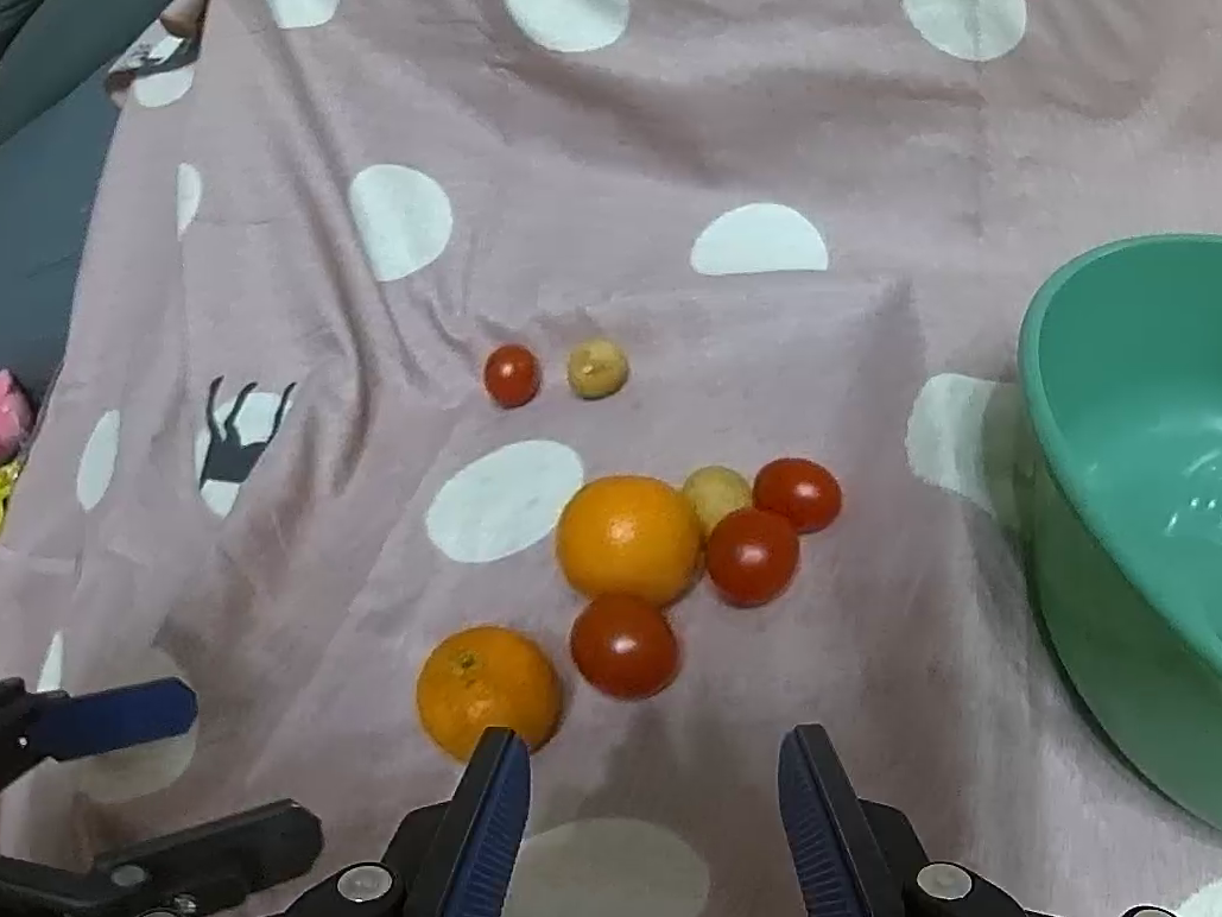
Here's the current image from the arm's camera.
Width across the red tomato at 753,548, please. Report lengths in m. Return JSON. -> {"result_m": 0.028}
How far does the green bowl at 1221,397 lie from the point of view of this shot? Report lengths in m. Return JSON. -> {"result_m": 0.208}
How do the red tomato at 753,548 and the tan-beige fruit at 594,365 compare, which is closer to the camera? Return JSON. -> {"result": "red tomato"}
